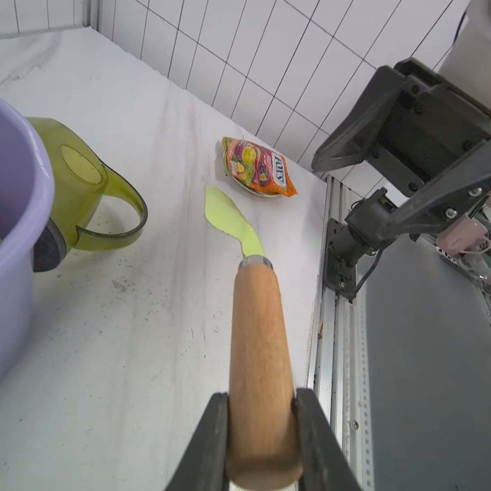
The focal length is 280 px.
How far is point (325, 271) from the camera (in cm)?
51.3
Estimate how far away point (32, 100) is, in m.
0.436
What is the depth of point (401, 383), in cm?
45.3
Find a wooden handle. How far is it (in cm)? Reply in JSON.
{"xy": [262, 456], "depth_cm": 7.1}
